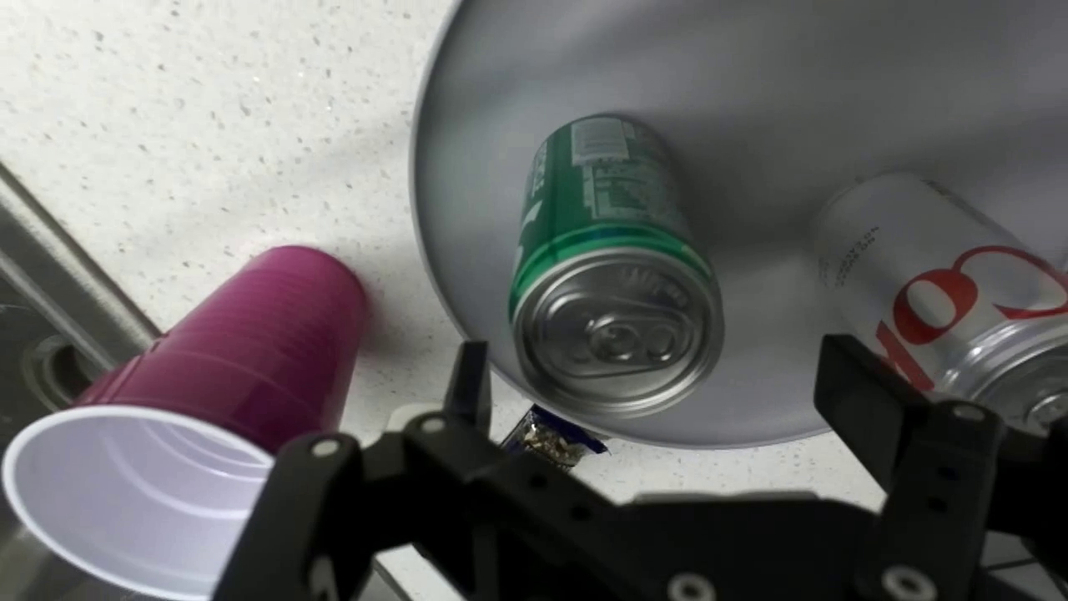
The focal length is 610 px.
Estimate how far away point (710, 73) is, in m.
0.218
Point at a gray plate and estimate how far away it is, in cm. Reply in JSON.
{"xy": [798, 97], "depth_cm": 22.3}
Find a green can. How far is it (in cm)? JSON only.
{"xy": [613, 299], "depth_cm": 14.8}
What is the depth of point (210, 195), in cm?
25.4
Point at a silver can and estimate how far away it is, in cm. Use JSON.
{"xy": [951, 299], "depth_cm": 17.7}
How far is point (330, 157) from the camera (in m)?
0.243
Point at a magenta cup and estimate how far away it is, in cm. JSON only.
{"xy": [135, 470], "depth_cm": 21.8}
